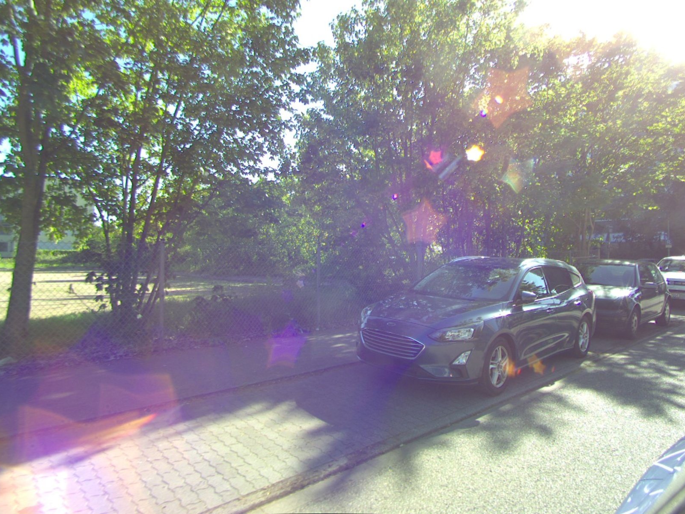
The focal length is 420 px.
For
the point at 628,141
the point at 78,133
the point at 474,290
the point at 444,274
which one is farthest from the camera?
the point at 628,141

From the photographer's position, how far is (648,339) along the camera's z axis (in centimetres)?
801

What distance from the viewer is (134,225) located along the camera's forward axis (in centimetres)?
776

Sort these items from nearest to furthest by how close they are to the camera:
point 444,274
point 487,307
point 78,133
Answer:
point 487,307 → point 444,274 → point 78,133

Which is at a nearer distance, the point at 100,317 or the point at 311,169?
the point at 100,317

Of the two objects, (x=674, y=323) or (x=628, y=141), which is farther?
(x=628, y=141)

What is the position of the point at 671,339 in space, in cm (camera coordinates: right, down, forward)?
(596, 144, 797)

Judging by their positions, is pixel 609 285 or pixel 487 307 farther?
pixel 609 285

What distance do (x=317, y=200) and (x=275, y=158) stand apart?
229 cm

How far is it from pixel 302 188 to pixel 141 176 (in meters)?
4.86

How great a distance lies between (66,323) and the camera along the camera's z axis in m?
6.68

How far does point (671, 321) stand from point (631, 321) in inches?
108

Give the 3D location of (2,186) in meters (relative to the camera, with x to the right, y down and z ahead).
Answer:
(-5.25, -1.05, 6.36)

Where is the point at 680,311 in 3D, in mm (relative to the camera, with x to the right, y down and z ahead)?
(9016, 1387, 11730)

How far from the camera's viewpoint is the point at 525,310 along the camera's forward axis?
17.0 feet

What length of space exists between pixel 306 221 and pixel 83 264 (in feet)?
166

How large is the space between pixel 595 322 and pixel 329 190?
6.34m

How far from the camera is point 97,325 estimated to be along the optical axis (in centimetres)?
632

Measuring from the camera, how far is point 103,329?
6.42m

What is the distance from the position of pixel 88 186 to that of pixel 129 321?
2407mm

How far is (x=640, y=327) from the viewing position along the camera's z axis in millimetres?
8205

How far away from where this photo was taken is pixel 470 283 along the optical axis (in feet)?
18.4

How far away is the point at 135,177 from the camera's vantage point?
7.77 metres
